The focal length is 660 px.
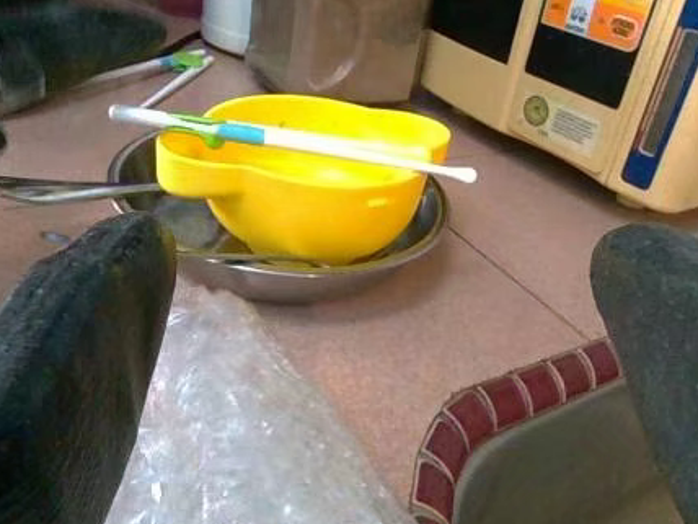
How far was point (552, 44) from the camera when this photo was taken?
391mm

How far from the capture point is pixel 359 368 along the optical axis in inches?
10.06

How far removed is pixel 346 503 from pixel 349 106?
0.753ft

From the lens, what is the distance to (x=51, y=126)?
0.399 m

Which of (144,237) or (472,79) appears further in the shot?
(472,79)

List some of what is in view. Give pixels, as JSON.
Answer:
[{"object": "metal spoon", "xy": [69, 185]}]

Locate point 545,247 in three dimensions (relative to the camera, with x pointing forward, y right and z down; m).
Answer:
(0.357, 0.105, -0.008)

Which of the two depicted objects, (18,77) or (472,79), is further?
(472,79)

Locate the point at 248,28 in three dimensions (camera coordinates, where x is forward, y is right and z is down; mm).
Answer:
(544, -86, -199)

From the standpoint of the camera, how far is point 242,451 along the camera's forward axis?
15.1cm

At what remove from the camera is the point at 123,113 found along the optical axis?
25.6 centimetres

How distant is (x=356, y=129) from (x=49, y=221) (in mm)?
157

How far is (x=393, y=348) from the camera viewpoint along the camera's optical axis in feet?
0.882

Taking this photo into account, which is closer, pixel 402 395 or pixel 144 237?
pixel 144 237

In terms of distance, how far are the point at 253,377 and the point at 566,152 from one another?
0.295 meters

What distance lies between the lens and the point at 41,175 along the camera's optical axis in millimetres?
344

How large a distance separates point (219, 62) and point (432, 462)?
42.8 centimetres

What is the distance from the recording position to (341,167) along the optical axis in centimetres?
29.1
